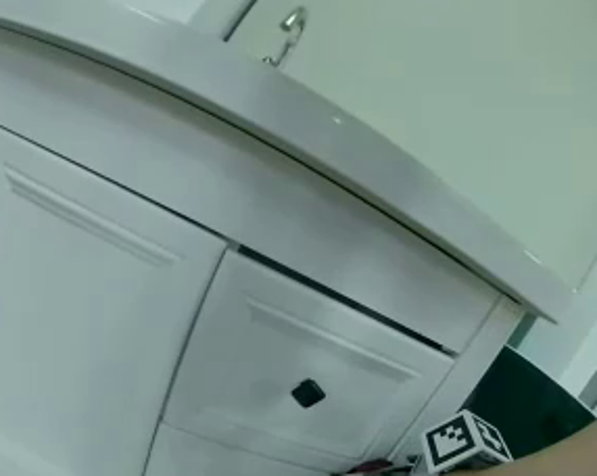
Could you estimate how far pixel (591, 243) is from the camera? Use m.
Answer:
0.949
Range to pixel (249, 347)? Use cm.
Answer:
31.6
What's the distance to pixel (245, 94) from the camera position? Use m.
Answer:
0.263
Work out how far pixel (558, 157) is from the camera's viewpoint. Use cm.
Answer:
91.5
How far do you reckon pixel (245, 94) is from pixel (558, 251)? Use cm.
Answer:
123.3
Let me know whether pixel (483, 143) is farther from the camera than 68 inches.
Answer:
no
